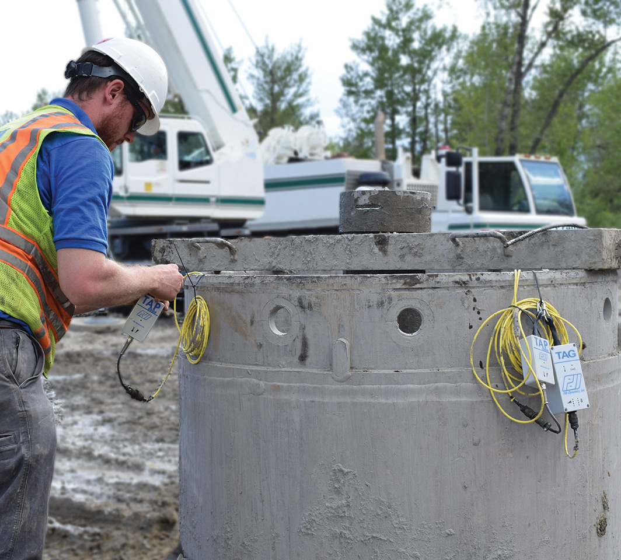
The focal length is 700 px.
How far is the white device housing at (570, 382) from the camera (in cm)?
211.9
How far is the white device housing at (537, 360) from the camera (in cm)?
206.8
